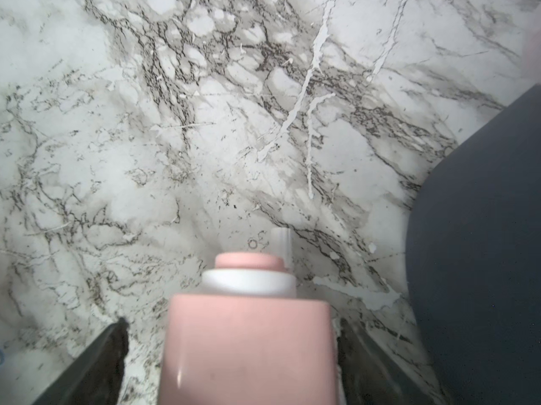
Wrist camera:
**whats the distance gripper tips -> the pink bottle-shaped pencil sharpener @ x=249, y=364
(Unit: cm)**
about 1.9 centimeters

